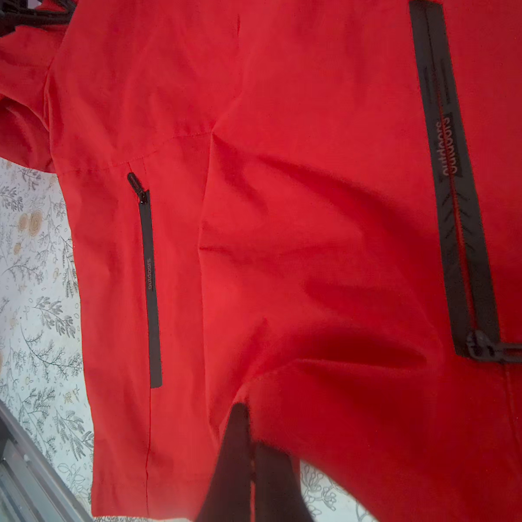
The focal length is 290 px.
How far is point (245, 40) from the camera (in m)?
0.193
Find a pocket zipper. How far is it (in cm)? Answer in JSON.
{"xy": [156, 374], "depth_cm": 22.7}
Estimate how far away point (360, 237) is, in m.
0.145
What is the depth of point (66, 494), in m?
0.309
